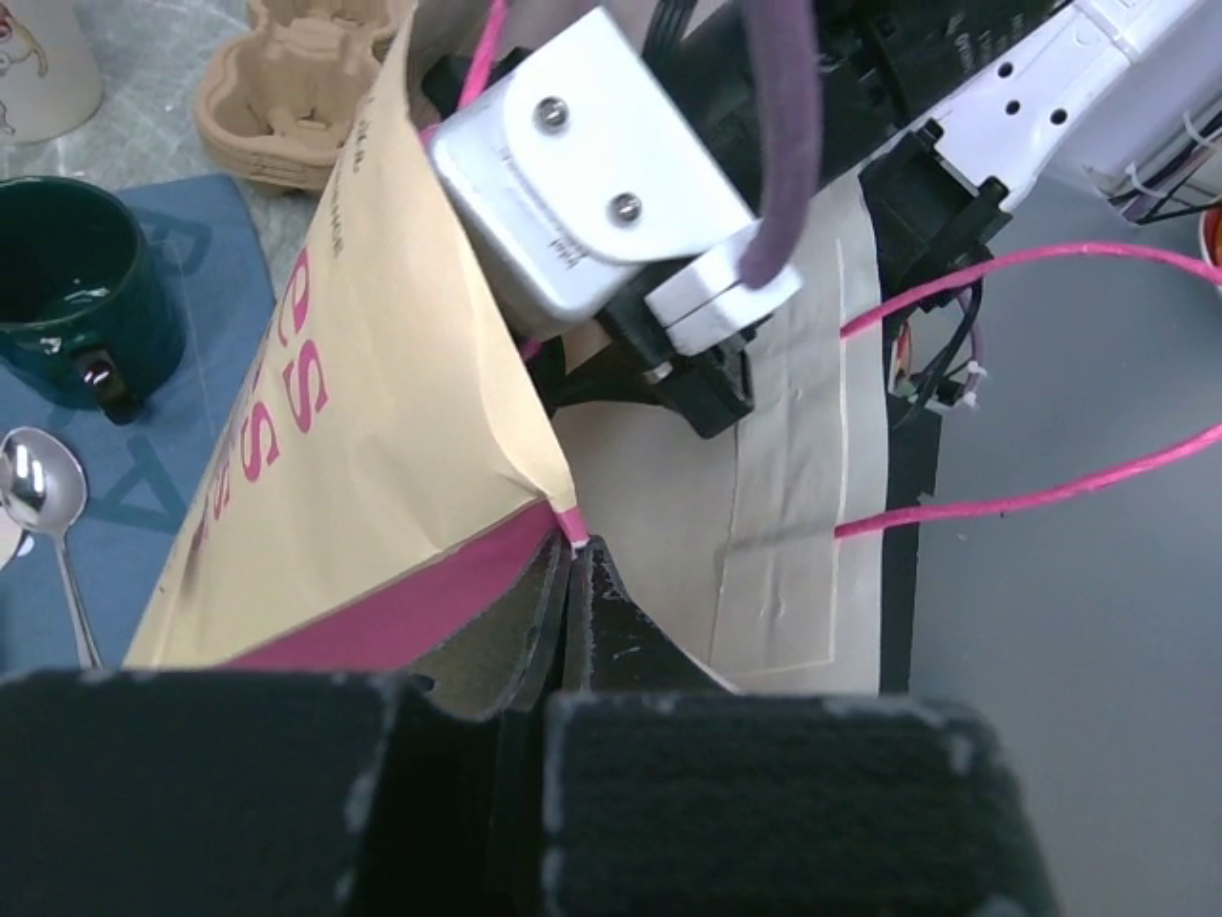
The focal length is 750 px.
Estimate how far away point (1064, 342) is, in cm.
57.9
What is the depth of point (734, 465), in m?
0.253
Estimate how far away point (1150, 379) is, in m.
0.580
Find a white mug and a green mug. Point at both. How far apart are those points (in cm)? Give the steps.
White mug: at (39, 67), depth ≈ 43.7 cm
Green mug: at (67, 287), depth ≈ 40.3 cm
Difference across the image ≈ 14.3 cm
Depth difference = 43.7 - 40.3 = 3.4 cm
Total distance = sqrt(difference across the image^2 + depth difference^2) = sqrt(14.3^2 + 3.4^2) = 14.7 cm
